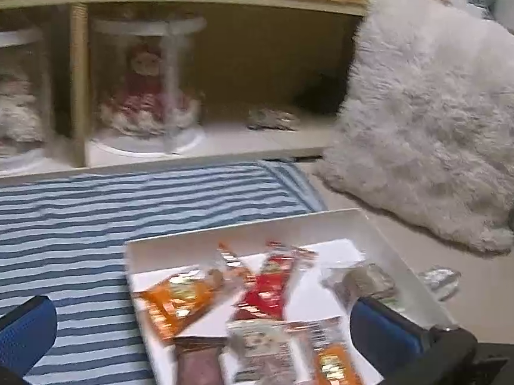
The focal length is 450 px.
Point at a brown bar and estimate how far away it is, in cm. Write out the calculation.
Position in the image: (201, 378)
Edge pixels: (175, 378), (224, 377)
Size in pixels = sqrt((224 - 175)^2 + (378 - 377)^2) = 49 px
Real size ≈ 4.7 cm
Distance from the camera = focal length * real size / size in pixels = 450 * 4.7 / 49 = 43.2 cm
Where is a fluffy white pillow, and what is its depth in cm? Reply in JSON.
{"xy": [443, 118], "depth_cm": 58.5}
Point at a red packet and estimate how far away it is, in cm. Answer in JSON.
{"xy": [267, 286], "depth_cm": 48.4}
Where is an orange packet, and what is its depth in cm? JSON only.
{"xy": [175, 298], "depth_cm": 45.8}
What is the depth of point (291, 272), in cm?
50.6
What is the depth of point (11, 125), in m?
0.629
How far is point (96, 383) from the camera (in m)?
0.388
